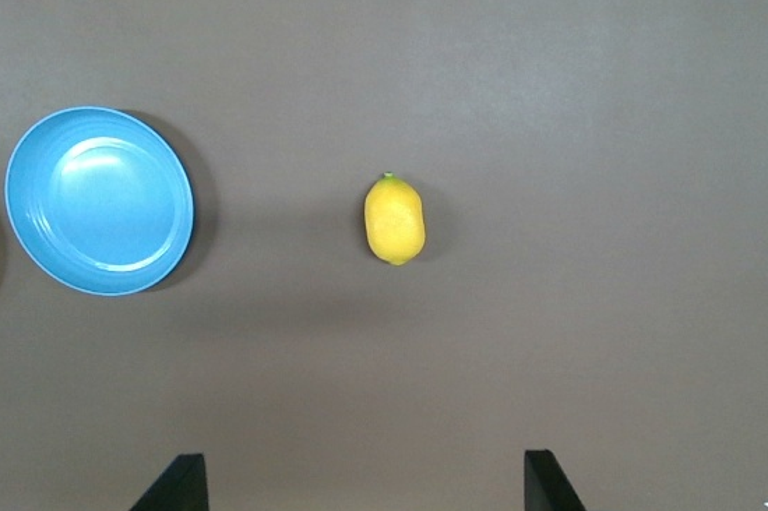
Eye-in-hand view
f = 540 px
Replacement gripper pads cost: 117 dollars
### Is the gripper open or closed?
It's open.

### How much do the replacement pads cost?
The replacement gripper pads cost 117 dollars.

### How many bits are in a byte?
Eight bits

### What is the true length of the lemon located at (394, 219), not its size in pixels?
about 9.5 centimeters

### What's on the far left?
It's a round blue plate.

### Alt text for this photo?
A blue plate and a yellow lemon sit on a plain grey-brown surface, seen from above a gripper.

### How wide is the lemon located at (394, 219), so I know how far to open the claw?
about 6.0 centimeters

